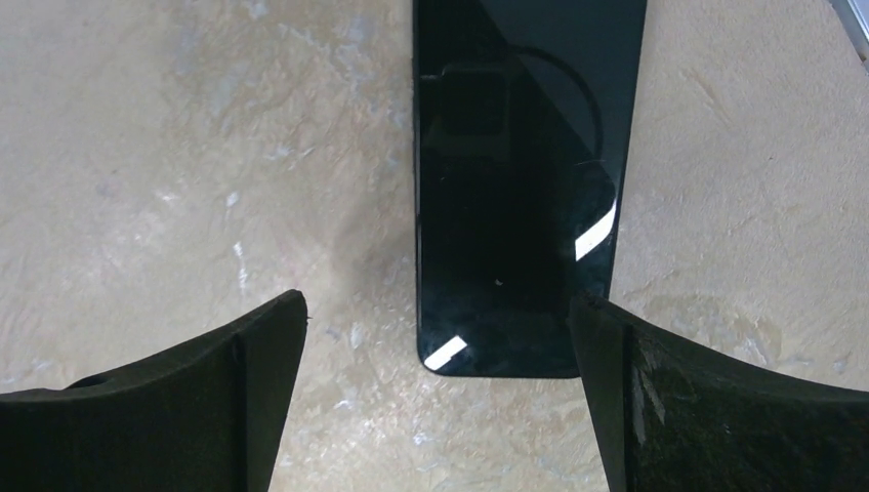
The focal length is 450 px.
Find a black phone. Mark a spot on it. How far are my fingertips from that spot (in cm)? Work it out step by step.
Where the fingertips would meet: pixel (437, 298), depth ~ 15.0 cm
Black phone: pixel (526, 64), depth ~ 14.5 cm
Forward = object depth - fingertip depth = 14.5 - 15.0 = -0.5 cm
Right of the fingertips ~ 2.9 cm
Down from the fingertips ~ -7.7 cm
Total distance = sqrt(forward**2 + right**2 + down**2) = sqrt((-0.5)**2 + 2.9**2 + (-7.7)**2) = 8.2 cm
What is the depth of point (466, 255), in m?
0.163
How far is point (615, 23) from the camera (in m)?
0.142
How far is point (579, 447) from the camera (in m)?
0.194
